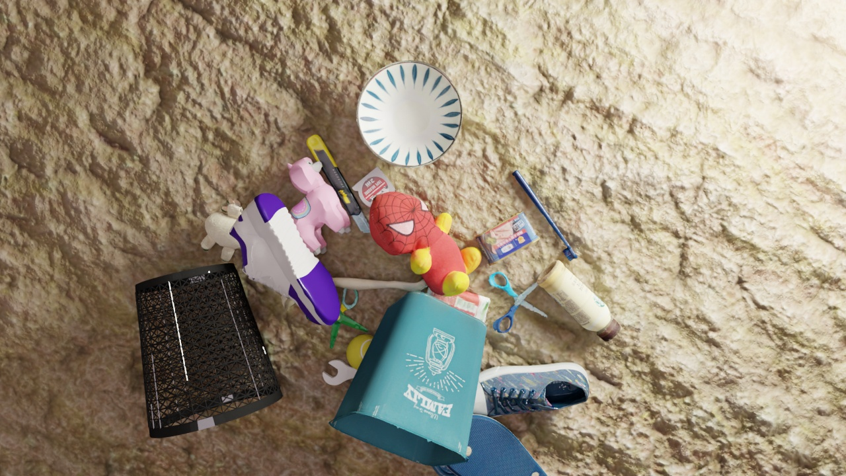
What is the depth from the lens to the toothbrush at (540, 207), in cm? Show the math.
Opposite edges: (515, 170), (573, 259)
True span across the view ≈ 18.8 cm
Span in pixels = √((573 − 515)² + (259 − 170)²) = 106 px
Focal length ≈ 610 px
Depth = focal length × true span / span in pixels = 610 × 18.8 / 106 = 108.2 cm
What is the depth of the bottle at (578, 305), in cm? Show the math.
Opposite edges: (545, 269), (615, 336)
True span across the view ≈ 16.9 cm
Span in pixels = √((615 − 545)² + (336 − 269)²) = 97 px
Depth = focal length × true span / span in pixels = 610 × 16.9 / 97 = 106.3 cm
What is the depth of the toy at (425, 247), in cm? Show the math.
Opposite edges: (372, 200), (469, 282)
True span across the view ≈ 21.7 cm
Span in pixels = √((469 − 372)² + (282 − 200)²) = 127 px
Depth = focal length × true span / span in pixels = 610 × 21.7 / 127 = 104.2 cm
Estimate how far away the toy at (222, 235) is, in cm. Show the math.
Opposite edges: (230, 200), (226, 262)
True span across the view ≈ 11.0 cm
Span in pixels = √((230 − 226)² + (262 − 200)²) = 62 px
Depth = focal length × true span / span in pixels = 610 × 11.0 / 62 = 108.2 cm
